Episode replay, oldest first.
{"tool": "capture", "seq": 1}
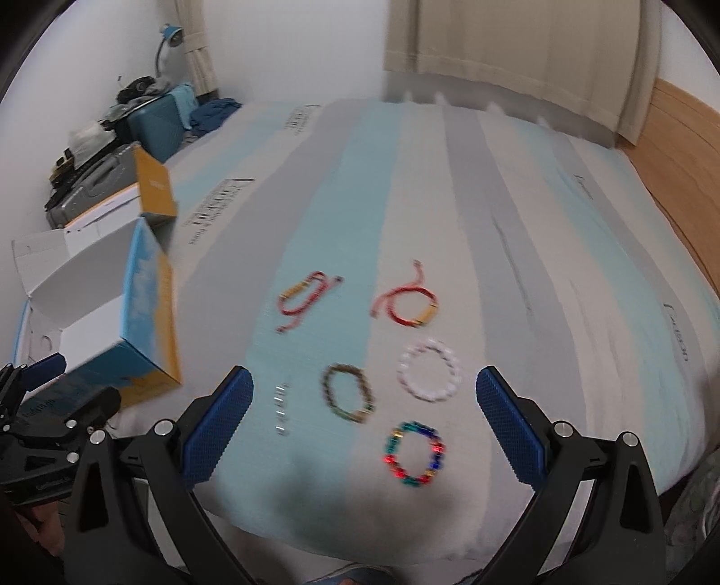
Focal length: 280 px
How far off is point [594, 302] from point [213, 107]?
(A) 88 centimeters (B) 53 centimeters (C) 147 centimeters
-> C
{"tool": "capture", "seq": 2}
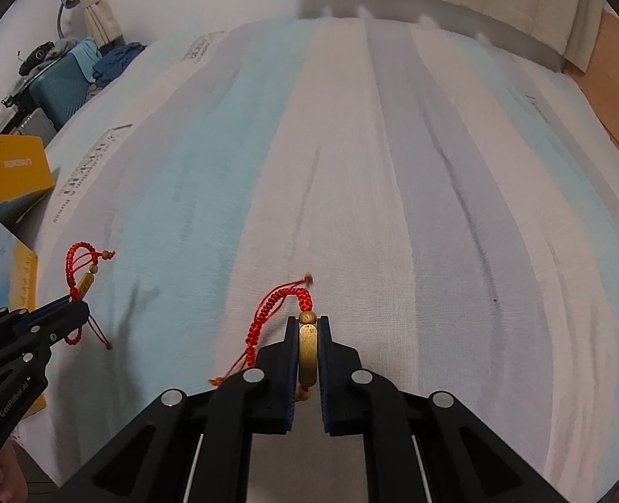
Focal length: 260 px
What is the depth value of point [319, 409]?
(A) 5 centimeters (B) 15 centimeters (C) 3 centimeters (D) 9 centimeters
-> B
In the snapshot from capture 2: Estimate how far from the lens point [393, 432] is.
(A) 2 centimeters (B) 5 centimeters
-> B
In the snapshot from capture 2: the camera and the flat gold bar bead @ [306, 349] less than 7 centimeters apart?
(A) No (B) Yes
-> A
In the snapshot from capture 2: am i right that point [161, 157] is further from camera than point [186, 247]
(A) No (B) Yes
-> B
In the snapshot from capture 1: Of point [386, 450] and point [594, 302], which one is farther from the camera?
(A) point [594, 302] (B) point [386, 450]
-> A
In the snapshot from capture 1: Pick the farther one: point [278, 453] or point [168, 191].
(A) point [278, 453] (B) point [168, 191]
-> B
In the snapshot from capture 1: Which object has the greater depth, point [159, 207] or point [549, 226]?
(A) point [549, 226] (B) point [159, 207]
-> A
